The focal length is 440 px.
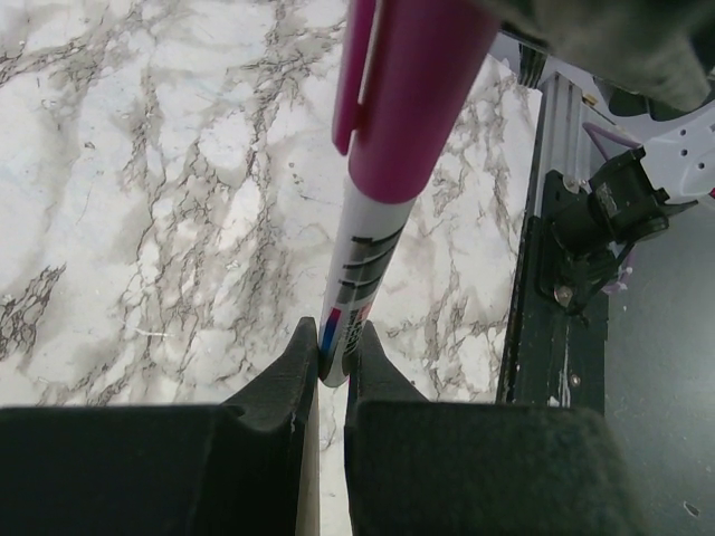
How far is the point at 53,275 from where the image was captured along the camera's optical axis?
11.81 inches

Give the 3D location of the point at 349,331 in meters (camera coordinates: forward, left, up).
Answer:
(0.117, 0.003, -0.015)

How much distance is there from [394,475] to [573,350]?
0.515 metres

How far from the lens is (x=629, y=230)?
43.6cm

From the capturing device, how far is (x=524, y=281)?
49.9 cm

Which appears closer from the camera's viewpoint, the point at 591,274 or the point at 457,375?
the point at 457,375

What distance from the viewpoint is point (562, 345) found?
487mm

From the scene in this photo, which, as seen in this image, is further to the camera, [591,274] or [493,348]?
[591,274]

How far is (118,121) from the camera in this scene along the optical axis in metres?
0.361

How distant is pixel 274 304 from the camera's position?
1.188ft

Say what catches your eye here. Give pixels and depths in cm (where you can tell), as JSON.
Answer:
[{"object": "marble tabletop", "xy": [145, 201], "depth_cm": 34.6}, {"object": "magenta cap", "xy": [413, 101]}, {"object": "thin white pen", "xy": [360, 268]}]

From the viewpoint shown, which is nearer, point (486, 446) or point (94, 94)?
point (486, 446)

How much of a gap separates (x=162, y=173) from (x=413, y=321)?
25.6 cm

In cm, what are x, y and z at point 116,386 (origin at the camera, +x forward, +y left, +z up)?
(29.2, 16.5, -7.6)

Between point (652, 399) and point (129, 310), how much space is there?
0.569 m

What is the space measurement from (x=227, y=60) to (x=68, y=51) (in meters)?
0.134

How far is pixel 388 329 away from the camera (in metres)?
0.398

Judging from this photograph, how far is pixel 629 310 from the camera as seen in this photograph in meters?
0.560
